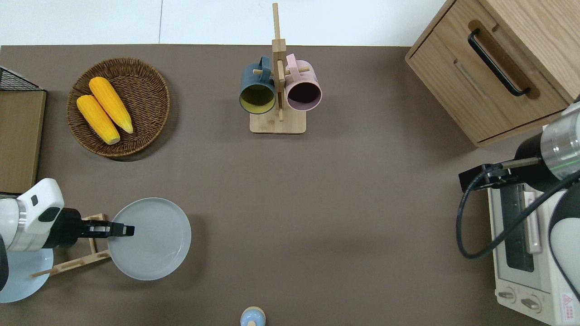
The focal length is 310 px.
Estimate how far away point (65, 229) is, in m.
0.556
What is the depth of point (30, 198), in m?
0.521
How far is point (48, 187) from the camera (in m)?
0.523
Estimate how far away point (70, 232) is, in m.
0.565
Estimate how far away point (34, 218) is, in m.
0.503
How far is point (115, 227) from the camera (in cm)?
62.5
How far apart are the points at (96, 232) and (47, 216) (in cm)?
10.0
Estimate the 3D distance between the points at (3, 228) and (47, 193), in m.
0.073
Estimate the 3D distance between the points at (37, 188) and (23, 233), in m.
0.076
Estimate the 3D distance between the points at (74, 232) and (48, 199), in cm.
8.8
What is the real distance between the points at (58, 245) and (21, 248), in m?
0.056
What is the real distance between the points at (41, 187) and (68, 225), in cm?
8.1
